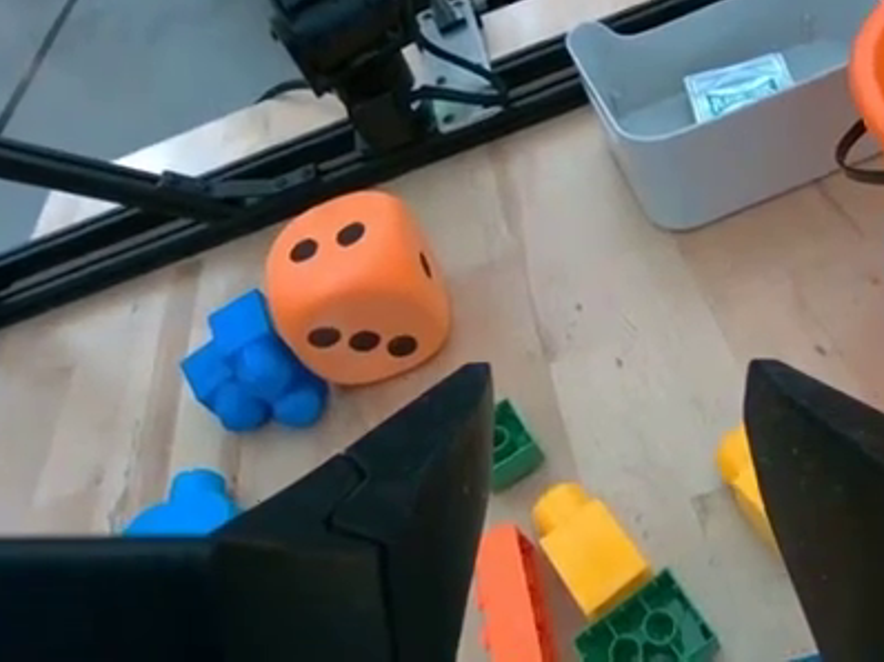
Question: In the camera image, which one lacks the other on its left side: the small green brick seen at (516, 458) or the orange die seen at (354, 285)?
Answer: the orange die

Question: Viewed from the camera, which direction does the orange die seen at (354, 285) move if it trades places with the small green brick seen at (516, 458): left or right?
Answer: right

